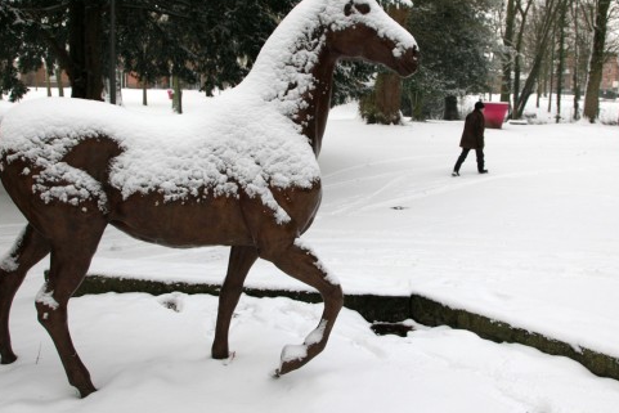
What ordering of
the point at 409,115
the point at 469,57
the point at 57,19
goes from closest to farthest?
1. the point at 57,19
2. the point at 469,57
3. the point at 409,115

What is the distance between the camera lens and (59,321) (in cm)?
280

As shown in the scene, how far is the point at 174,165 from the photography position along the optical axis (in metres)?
2.77

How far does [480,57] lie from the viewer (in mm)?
24177

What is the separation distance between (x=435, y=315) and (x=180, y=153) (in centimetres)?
248

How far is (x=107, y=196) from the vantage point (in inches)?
109

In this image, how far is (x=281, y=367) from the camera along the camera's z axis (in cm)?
301

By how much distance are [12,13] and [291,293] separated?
23.7ft

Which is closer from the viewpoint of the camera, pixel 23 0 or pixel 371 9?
pixel 371 9

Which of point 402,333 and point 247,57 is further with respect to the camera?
point 247,57

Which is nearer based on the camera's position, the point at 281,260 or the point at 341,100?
the point at 281,260

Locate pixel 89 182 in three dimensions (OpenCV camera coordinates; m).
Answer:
(-1.13, -0.13, 2.71)

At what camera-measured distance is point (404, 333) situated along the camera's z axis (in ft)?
13.4

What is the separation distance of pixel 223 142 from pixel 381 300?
211 centimetres

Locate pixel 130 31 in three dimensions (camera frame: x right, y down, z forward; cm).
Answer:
(-378, -371, 1095)

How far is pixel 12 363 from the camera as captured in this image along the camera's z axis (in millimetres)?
3315

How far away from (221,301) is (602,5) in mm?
26206

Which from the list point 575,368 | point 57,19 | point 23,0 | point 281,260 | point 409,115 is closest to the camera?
point 281,260

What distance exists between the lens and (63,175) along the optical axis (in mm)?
2657

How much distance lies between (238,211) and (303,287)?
1.69m

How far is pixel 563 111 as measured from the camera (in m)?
45.6

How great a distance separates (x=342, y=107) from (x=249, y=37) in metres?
30.7

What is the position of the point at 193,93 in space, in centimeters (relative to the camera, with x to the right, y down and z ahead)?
(-1018, -998, 4568)
